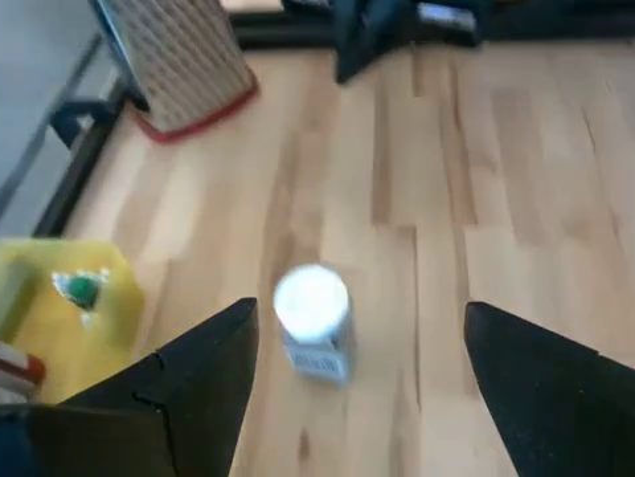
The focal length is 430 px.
(1) Is pixel x=433, y=309 less than 90 centimetres from the camera? Return a boolean.
Solution: true
(2) I want to know how far pixel x=602, y=224 is from the camera. Measure in centimeters.
Solution: 38.2
(3) Checking: how far is pixel x=345, y=211 from pixel x=433, y=309, in centimeters?
Solution: 12.8
(4) Check whether the distance from the camera to pixel x=417, y=98 is below 40 centimetres. Return a boolean.
Solution: false
(5) Say the depth of pixel x=86, y=372. Measure in centimeters.
Solution: 30.6
(6) ok so pixel x=382, y=456 and pixel x=345, y=211, which one is further away from the camera in this shot
Solution: pixel x=345, y=211
(7) Compute the depth of pixel x=478, y=350 in camera coordinates. Measure in centimeters.
Solution: 9.9
(8) Determine the distance from pixel x=602, y=224 to pixel x=86, y=372. Measure in centimeters.
Solution: 44.4
